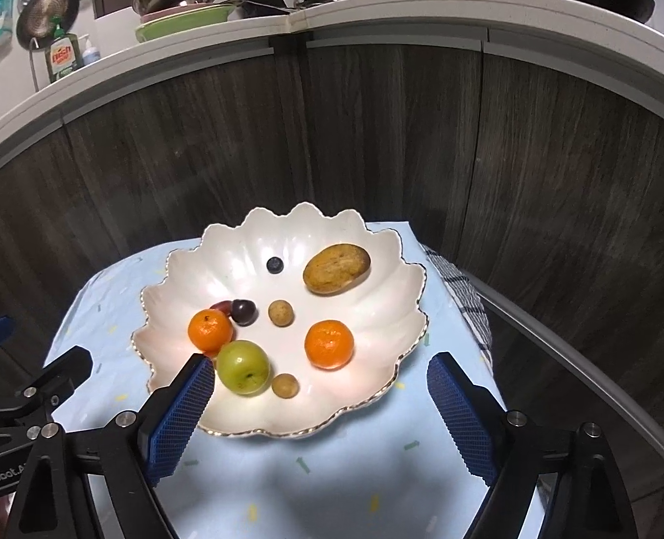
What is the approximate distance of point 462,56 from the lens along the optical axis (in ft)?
0.838

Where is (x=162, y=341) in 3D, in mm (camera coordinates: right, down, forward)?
(-168, 72, 261)

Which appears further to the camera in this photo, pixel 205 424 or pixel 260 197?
pixel 260 197

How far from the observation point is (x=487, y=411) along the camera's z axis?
7.3cm

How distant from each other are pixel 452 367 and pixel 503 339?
393 millimetres

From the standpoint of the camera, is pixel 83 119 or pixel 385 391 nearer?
pixel 385 391

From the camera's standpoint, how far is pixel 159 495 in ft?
0.585

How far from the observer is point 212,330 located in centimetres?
27.4

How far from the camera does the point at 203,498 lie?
0.183 metres

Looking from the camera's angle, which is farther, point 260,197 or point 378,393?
point 260,197

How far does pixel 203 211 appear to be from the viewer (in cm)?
54.9

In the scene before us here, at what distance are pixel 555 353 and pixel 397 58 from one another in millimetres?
460

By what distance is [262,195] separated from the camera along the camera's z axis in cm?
61.8

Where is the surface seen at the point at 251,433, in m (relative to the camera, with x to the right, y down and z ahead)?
(-0.054, 0.113, 0.181)

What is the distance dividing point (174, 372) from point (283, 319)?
4.86 inches

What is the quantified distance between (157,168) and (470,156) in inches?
19.44

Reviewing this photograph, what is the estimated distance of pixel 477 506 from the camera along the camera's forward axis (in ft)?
0.527
